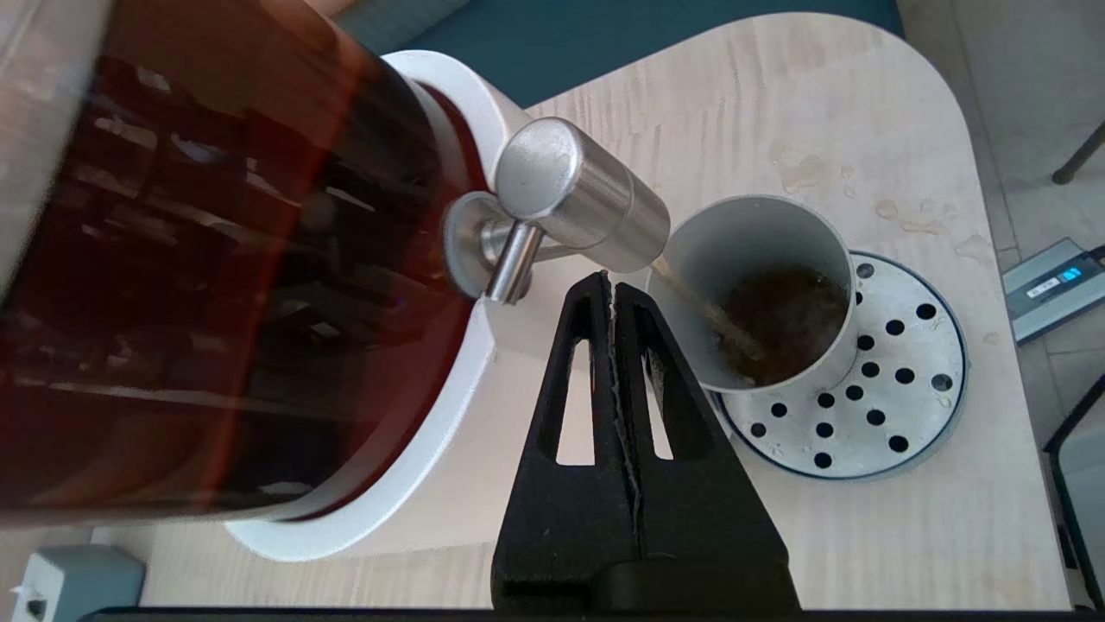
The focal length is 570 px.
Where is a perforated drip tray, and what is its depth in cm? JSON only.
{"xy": [861, 430], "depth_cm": 27.8}
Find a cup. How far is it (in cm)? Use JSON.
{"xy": [754, 234], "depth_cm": 24.9}
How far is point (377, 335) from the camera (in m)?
0.171
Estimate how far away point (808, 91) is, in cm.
39.1
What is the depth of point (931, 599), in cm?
28.0
